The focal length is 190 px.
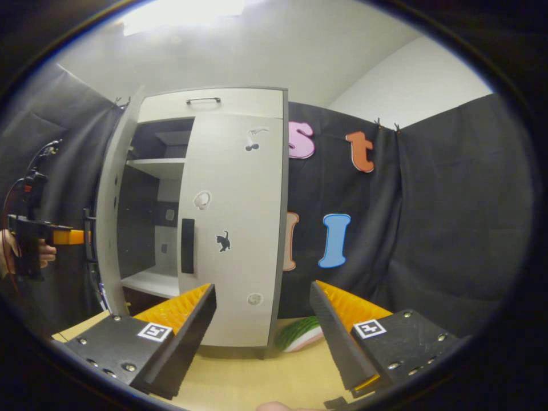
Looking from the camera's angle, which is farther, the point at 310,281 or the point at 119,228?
the point at 310,281

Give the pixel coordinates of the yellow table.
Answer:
(260, 382)

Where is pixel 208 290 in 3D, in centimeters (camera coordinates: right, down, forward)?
(-5.3, 7.9, 12.8)

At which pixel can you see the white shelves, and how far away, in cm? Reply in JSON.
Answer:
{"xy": [155, 165], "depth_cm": 48.3}

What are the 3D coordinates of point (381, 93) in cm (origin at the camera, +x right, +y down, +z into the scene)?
(101.2, -116.0, 116.3)

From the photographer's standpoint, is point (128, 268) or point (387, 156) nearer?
point (128, 268)

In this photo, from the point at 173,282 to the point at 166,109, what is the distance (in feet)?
2.250

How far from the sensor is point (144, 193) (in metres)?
0.571

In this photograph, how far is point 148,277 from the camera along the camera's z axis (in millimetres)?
507

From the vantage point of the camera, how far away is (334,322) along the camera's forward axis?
86 mm

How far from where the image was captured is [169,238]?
69.2cm

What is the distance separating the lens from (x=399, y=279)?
0.828m

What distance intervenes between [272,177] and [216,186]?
14.6 centimetres

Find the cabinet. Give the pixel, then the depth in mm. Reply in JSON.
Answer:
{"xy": [202, 217], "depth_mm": 425}

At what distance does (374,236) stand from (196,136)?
1.008 m

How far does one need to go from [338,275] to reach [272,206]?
2.348 ft

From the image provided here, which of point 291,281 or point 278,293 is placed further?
point 291,281

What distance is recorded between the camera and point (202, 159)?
435mm

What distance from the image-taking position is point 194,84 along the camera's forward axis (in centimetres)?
157.2

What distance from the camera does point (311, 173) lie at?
871mm
